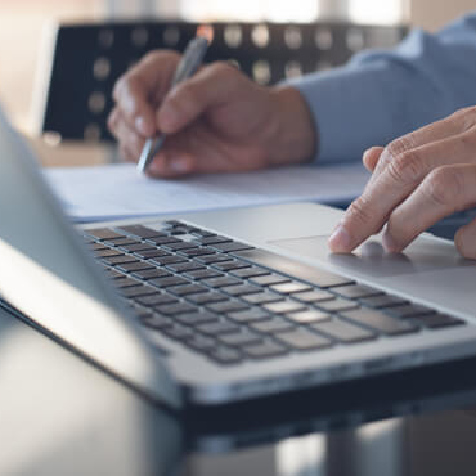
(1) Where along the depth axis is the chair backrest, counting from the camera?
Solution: It's 1656 mm away.
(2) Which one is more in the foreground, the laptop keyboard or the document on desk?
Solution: The laptop keyboard sits closer.
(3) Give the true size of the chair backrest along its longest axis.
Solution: I'd put the chair backrest at 436 mm.
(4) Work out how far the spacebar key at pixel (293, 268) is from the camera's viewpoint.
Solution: Somewhere near 775 mm.
